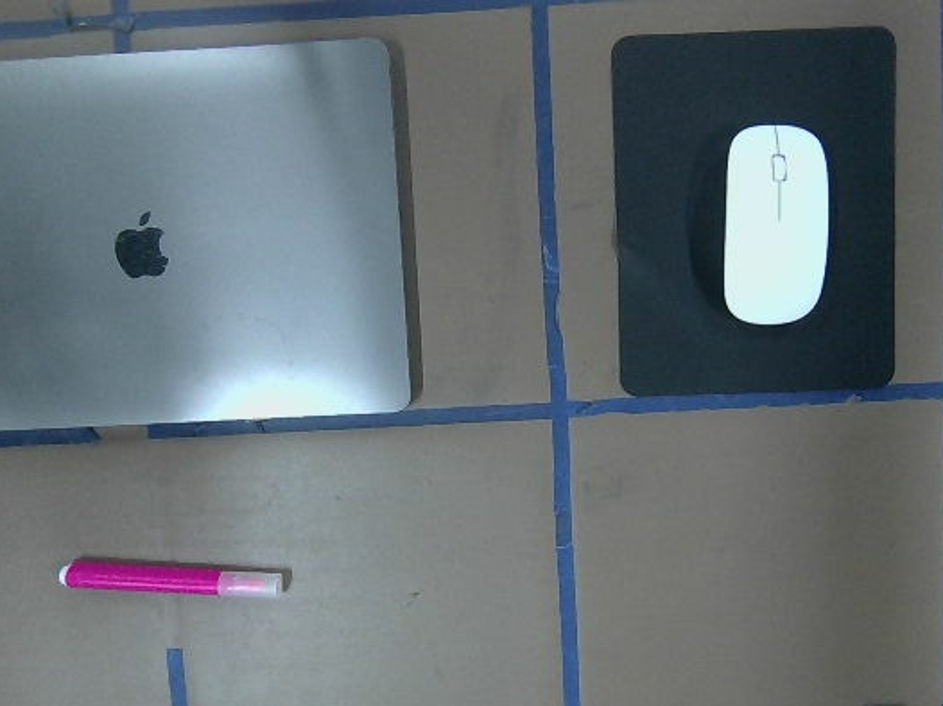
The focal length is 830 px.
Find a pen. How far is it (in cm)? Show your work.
Pixel: (171, 579)
Edge pixels: (60, 571), (285, 585)
Size in the image = sqrt((285 - 60)^2 + (585 - 571)^2) = 225 px
Actual size: about 13.7 cm
Depth = focal length * actual size / size in the image = 830 * 13.7 / 225 = 50.5 cm
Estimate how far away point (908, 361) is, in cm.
50.3
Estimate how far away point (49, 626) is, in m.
0.523
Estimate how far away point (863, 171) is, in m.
0.490
